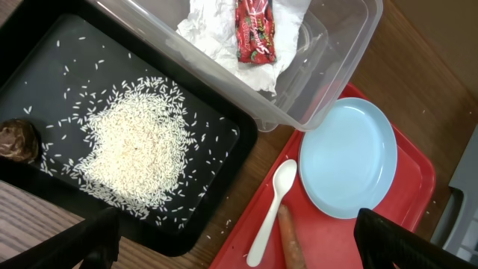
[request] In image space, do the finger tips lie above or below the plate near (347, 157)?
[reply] Below.
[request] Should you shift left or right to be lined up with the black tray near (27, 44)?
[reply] Left.
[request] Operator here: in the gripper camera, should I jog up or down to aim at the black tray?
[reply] Up.
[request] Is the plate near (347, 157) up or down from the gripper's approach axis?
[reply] Down.
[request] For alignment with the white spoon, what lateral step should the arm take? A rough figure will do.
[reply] 0.07m to the right.
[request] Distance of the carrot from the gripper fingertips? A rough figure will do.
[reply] 0.28m.
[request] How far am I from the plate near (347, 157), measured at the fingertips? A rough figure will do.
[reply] 0.34m.
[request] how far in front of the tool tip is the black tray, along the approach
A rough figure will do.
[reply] 0.19m.
